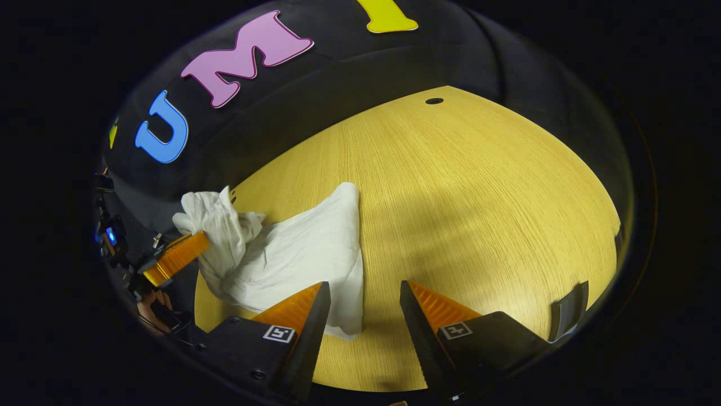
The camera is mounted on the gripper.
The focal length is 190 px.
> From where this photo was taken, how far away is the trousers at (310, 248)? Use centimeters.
Approx. 24.3 centimeters.
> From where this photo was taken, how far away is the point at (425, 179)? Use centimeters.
Approx. 25.1 centimeters.
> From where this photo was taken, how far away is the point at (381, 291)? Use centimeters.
Approx. 18.0 centimeters.
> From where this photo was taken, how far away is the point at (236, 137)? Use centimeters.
Approx. 46.7 centimeters.
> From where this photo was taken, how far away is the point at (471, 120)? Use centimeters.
Approx. 29.3 centimeters.
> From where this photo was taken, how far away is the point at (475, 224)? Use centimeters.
Approx. 17.6 centimeters.
